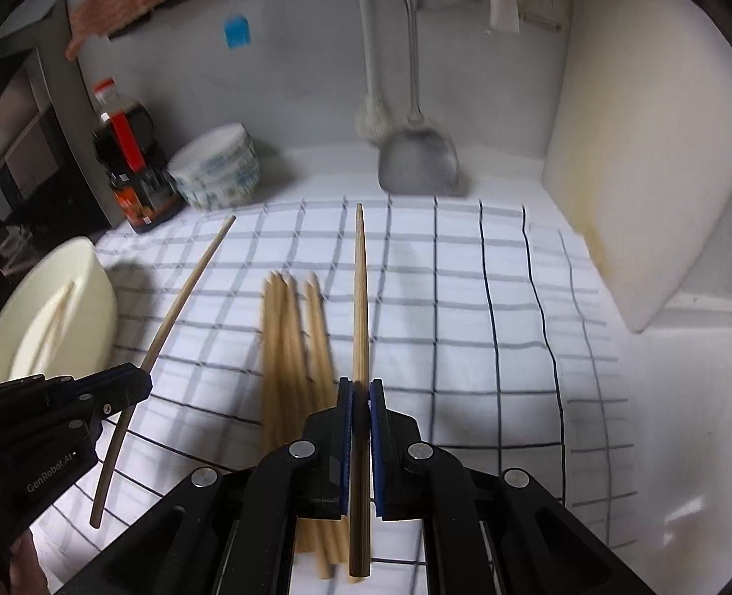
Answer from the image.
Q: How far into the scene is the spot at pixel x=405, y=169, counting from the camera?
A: It's 32 cm away.
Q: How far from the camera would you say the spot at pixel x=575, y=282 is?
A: Around 25 cm.
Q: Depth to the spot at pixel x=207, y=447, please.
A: The spot at pixel x=207, y=447 sits about 18 cm away.
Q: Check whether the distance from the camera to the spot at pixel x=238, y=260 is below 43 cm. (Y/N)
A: Y.
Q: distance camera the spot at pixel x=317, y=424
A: Roughly 9 cm.
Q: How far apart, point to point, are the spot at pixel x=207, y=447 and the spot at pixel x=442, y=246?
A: About 27 cm apart.
